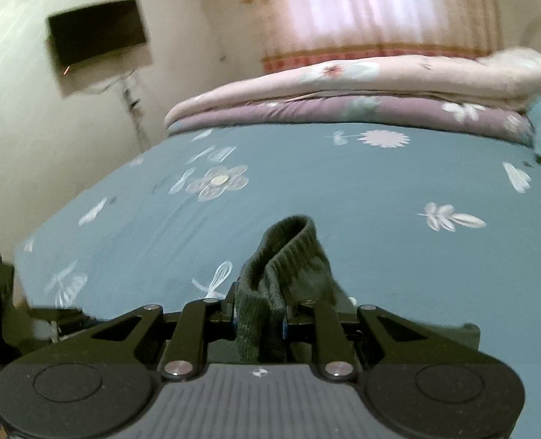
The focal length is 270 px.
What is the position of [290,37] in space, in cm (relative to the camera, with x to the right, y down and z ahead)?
(19.3, -167.1, 209.1)

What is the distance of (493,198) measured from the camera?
0.41 meters

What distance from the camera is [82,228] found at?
73.8 centimetres

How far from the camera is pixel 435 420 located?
0.04 m

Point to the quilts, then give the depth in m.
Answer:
(342, 97), 0.853 m

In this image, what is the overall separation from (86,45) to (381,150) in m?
1.97

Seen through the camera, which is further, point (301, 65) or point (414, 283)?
point (301, 65)

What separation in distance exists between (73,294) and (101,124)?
1530 mm

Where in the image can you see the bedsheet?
[306, 180]

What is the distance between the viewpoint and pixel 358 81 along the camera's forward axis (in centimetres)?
78.2

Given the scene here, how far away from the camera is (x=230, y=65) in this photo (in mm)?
2379

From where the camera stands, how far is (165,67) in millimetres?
1844

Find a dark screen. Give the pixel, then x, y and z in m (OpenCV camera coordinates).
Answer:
(98, 31), at (-1.217, -1.373, 1.305)

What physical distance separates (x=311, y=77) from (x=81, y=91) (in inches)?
60.26

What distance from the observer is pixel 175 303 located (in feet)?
1.31

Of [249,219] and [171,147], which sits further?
[171,147]

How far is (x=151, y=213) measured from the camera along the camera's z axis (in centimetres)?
67.7

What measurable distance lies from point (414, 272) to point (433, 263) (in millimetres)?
37

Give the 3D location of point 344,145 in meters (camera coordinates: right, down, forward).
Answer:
(0.210, -0.210, 0.731)

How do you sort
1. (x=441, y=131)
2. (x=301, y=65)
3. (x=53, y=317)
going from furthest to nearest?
(x=301, y=65) > (x=441, y=131) > (x=53, y=317)

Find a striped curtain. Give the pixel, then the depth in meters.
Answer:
(379, 13), 1.590 meters
